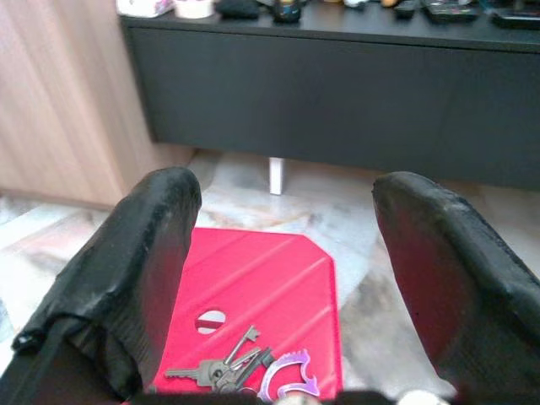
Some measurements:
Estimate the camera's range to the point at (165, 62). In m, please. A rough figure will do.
0.87 metres
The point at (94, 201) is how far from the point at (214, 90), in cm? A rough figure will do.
50 centimetres
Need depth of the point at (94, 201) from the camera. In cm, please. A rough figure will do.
103 centimetres
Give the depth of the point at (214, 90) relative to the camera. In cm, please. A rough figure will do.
89 centimetres
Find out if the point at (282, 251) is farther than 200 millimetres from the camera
yes
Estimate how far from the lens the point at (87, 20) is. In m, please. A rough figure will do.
0.75 metres
